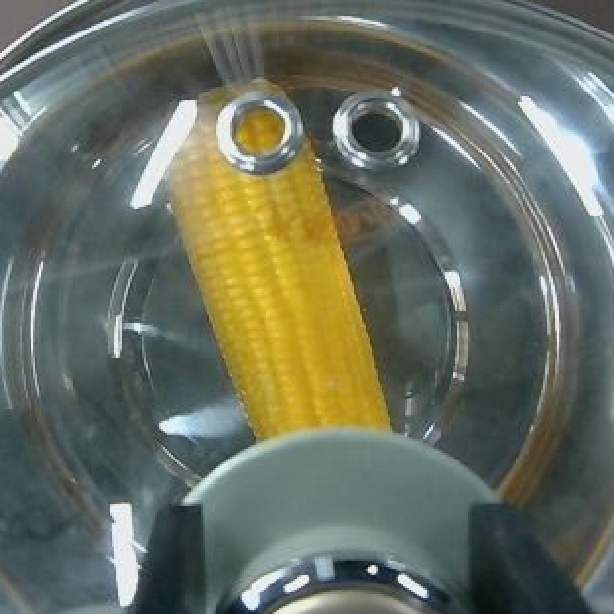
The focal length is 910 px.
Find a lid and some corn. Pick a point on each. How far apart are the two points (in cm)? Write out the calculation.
Lid: pixel (593, 300), depth ≈ 25.5 cm
Corn: pixel (256, 231), depth ≈ 24.2 cm
Offset across the image ≈ 9.6 cm
Depth offset = 25.5 − 24.2 = 1.3 cm
Total distance = √(offset across the image² + depth offset²) = √(9.6² + 1.3²) = 9.7 cm
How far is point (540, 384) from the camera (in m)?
0.268
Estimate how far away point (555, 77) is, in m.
0.213
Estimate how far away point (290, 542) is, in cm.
14.5
